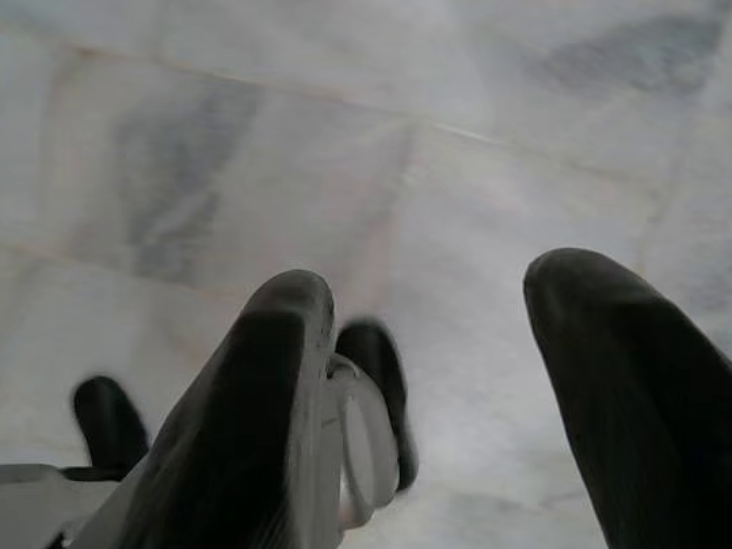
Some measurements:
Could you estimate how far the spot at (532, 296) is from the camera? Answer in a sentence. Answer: Its depth is about 0.101 metres.
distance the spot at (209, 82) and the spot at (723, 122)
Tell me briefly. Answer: Approximately 0.580 metres.
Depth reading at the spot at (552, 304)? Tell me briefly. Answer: 0.091 metres.
